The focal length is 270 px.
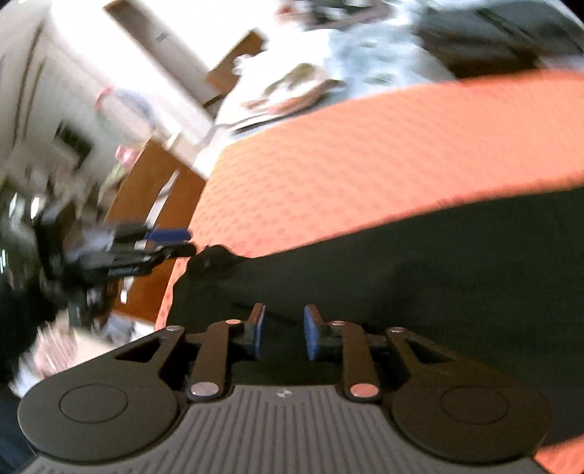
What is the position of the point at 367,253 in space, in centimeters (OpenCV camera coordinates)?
(7.8, 0.7, 25.2)

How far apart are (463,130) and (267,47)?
2.401 ft

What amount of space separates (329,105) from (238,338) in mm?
460

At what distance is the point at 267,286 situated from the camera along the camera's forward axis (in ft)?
0.922

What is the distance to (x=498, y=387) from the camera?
0.151 ft

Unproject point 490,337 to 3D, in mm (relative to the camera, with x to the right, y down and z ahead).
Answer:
(160, 71, 159)

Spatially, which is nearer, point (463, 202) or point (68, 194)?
point (463, 202)

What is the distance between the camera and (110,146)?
2.921m

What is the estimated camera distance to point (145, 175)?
577mm

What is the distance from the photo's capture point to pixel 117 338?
6.070ft

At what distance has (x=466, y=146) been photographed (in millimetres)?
254

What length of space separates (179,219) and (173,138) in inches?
93.76

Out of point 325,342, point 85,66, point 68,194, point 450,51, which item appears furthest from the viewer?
point 68,194

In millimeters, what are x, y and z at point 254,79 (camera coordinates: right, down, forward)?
(-63, -342, 480)

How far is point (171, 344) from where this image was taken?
75mm

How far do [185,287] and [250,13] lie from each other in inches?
42.56

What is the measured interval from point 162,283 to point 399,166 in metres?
0.538

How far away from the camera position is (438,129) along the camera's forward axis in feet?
0.940

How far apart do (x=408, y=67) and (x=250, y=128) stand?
35.4 cm

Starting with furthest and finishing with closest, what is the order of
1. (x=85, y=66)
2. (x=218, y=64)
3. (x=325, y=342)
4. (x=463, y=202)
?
(x=85, y=66)
(x=218, y=64)
(x=463, y=202)
(x=325, y=342)

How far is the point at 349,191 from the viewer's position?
321 mm

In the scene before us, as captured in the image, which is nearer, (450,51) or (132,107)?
(450,51)

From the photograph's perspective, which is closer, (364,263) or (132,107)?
(364,263)
